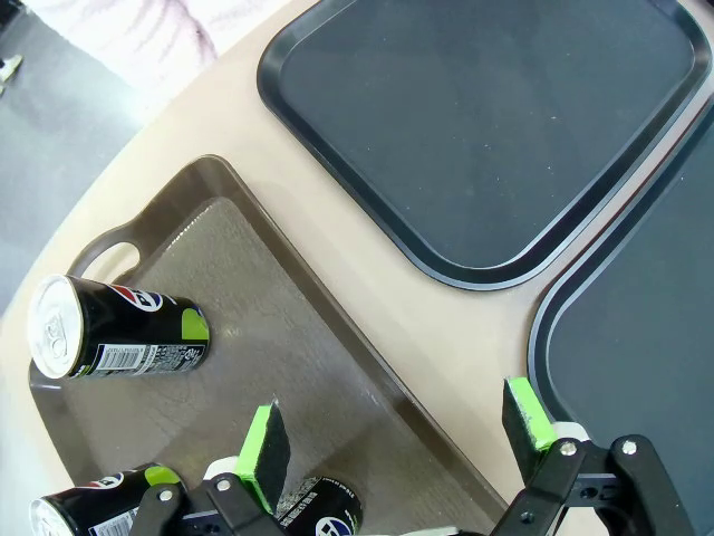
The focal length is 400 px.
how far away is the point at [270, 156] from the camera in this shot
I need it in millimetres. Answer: 278
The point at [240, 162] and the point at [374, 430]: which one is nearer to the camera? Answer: point at [374, 430]
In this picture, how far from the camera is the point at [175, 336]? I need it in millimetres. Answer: 224
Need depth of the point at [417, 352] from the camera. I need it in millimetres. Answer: 239
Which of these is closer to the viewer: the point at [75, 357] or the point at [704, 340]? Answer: point at [75, 357]
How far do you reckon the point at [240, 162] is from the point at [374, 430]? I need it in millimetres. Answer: 208
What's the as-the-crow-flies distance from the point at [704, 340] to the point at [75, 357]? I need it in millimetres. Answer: 367
